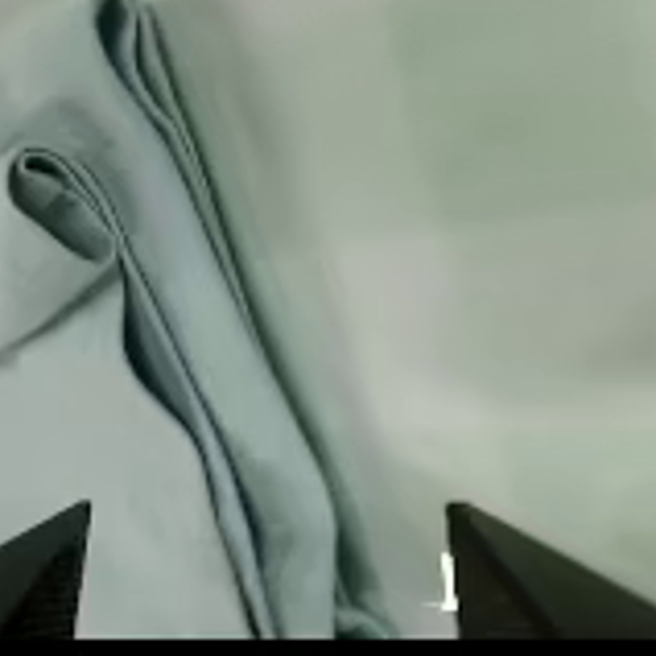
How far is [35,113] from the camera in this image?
0.748 ft

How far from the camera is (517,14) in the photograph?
160mm

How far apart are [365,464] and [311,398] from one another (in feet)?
0.066

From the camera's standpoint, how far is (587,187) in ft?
0.545

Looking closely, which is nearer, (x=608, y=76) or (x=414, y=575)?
(x=608, y=76)

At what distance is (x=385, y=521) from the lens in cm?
22.8

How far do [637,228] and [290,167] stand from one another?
0.071 m

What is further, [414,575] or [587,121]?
[414,575]

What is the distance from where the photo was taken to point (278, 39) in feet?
0.612

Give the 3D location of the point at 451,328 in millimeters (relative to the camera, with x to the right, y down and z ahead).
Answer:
(25, 0, 194)

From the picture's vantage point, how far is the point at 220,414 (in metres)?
0.238

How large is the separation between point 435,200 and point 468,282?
1.8cm

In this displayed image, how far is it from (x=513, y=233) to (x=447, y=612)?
102 mm

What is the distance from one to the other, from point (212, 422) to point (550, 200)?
0.356 feet

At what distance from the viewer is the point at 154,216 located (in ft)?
0.729

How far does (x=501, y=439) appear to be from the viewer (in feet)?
0.655

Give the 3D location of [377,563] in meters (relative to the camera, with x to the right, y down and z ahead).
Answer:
(0.012, 0.059, 0.236)

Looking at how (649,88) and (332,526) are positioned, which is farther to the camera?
(332,526)

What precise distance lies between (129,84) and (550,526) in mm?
132

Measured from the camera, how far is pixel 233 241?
0.710ft

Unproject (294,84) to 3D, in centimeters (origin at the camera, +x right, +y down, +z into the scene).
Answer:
(-0.7, -4.8, 18.8)
